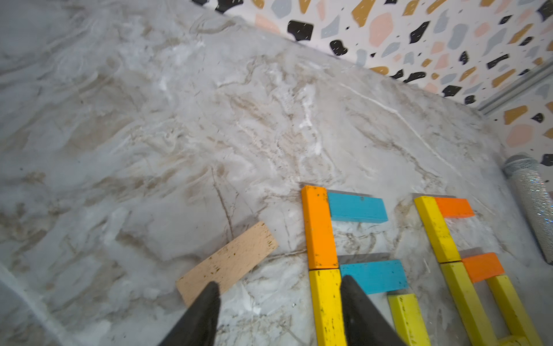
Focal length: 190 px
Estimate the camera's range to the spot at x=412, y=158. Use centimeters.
roughly 35.9 cm
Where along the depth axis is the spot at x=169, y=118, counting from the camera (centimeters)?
roughly 22.3 cm
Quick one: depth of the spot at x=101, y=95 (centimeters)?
roughly 20.6 cm
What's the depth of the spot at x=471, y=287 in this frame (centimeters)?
roughly 25.6 cm
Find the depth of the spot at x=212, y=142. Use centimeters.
roughly 22.9 cm
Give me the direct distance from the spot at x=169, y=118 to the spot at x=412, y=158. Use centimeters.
roughly 40.1 cm
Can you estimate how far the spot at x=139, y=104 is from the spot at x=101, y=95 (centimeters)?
roughly 3.6 cm
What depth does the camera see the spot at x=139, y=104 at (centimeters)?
roughly 21.7 cm
